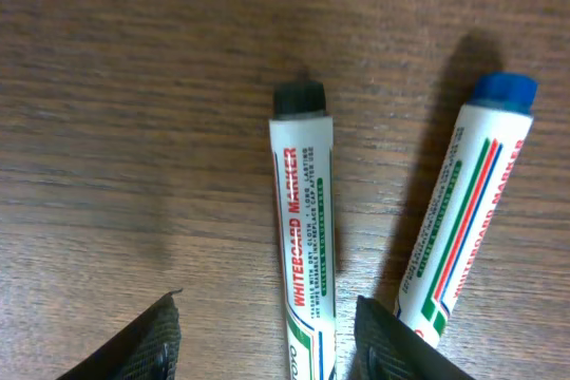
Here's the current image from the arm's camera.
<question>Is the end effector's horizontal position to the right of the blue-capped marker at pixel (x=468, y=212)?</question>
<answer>no</answer>
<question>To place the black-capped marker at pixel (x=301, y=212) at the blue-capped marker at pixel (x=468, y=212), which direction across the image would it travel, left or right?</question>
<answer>right</answer>
